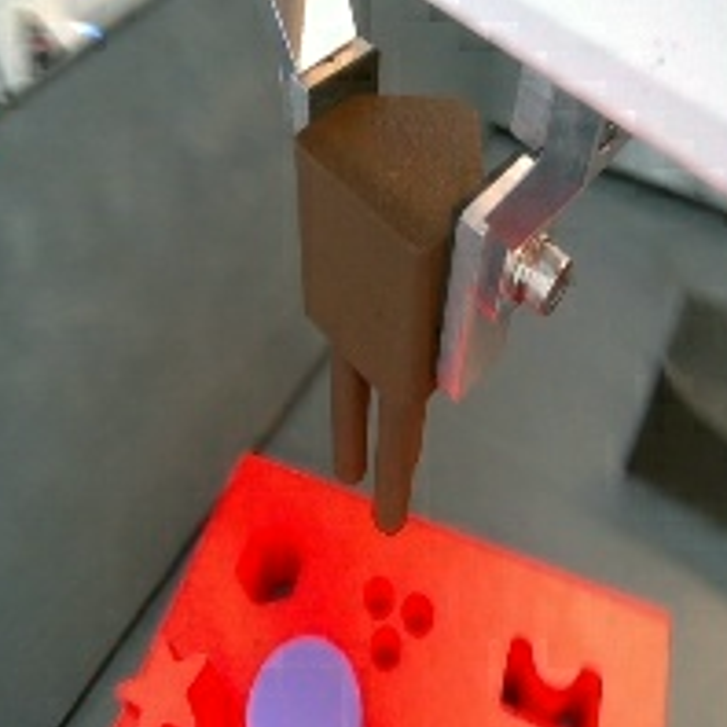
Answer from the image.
distance from camera to point 391,615:
276 millimetres
distance from camera to point 644,548:
337 millimetres
distance from camera to point 134,310:
352 millimetres
